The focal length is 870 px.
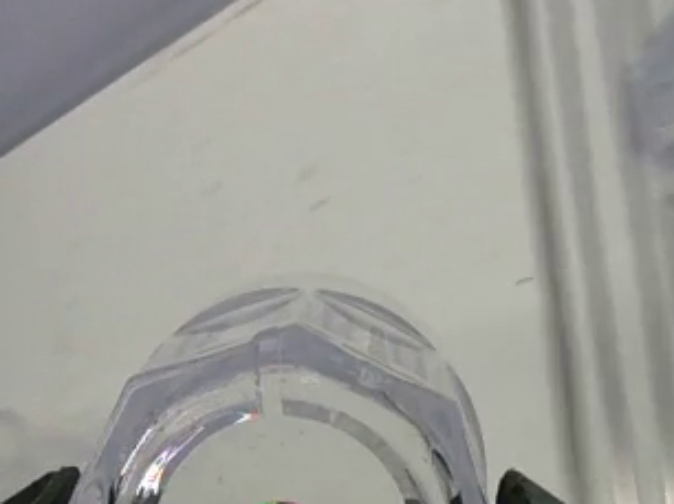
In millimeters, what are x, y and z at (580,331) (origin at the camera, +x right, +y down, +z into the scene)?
(107, 35, 384)

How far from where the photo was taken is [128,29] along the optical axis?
752mm

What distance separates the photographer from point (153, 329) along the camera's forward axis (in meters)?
0.593

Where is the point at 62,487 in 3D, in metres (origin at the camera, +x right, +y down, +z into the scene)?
(-0.040, 0.035, 0.123)

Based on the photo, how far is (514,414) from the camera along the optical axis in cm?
39.0

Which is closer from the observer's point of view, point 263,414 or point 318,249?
point 263,414

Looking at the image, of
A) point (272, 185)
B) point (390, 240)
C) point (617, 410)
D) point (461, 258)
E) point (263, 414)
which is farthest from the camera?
point (272, 185)

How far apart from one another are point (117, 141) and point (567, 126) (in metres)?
0.403

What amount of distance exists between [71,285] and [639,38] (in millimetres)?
456

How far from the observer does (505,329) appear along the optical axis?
41.0 centimetres

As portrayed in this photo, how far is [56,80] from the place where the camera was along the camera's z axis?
32.15 inches

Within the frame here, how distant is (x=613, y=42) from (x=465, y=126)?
3.25 inches

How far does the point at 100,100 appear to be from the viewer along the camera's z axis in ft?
2.478

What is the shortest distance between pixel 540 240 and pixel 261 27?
0.304 metres

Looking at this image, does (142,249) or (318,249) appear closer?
(318,249)

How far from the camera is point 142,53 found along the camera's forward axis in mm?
737

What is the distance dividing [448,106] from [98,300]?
1.032ft

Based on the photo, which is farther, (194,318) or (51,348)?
(51,348)

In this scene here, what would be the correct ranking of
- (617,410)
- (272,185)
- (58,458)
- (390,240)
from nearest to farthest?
(617,410) < (390,240) < (272,185) < (58,458)

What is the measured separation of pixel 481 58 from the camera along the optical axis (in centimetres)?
48.2

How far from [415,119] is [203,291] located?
179 mm

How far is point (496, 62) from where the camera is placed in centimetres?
47.3

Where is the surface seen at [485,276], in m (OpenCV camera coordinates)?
(0.072, 0.013, 0.429)
